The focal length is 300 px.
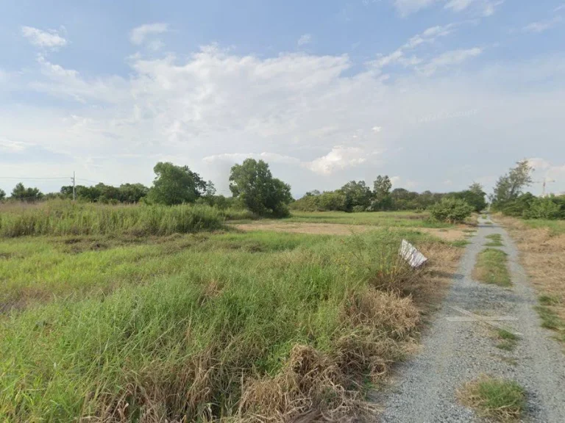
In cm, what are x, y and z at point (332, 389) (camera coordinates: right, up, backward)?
(40, -140, -238)

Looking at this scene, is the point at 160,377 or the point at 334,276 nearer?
the point at 160,377

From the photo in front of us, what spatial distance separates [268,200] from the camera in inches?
1550

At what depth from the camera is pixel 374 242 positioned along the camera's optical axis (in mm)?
5758

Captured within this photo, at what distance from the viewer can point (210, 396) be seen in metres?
2.19

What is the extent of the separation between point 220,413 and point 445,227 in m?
25.8

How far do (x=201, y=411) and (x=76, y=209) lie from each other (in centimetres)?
1411

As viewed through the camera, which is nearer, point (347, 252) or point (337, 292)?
point (337, 292)

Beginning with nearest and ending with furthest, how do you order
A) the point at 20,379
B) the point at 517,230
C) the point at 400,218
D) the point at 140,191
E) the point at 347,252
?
1. the point at 20,379
2. the point at 347,252
3. the point at 517,230
4. the point at 400,218
5. the point at 140,191

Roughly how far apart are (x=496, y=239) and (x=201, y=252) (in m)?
14.1

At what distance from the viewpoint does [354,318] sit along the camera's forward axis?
3477mm

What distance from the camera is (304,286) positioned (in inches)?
160

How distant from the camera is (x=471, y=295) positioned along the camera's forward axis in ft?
18.2

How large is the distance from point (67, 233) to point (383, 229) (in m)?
11.5

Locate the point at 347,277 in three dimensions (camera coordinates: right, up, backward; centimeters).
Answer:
(91, -94, -426)

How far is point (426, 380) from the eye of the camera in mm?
2789

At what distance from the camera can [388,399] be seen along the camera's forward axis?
2.51 metres

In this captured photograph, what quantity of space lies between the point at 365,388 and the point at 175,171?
3444 cm

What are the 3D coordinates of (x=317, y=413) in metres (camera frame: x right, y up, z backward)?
(0.25, -1.44, -2.16)

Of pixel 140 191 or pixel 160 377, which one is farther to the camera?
pixel 140 191

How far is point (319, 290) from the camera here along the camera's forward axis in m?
4.04

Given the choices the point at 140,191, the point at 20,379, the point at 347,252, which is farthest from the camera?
the point at 140,191

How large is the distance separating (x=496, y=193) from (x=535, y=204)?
27425mm
